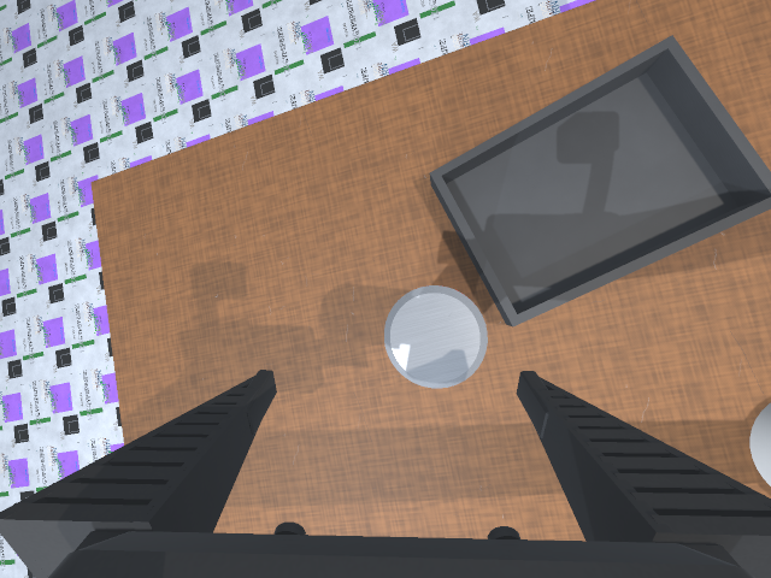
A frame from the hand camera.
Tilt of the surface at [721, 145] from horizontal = 90 degrees
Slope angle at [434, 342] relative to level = 0 degrees
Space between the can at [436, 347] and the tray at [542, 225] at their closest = 27 mm
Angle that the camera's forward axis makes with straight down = 11 degrees
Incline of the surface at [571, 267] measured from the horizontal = 0 degrees
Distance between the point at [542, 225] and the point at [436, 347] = 184 mm
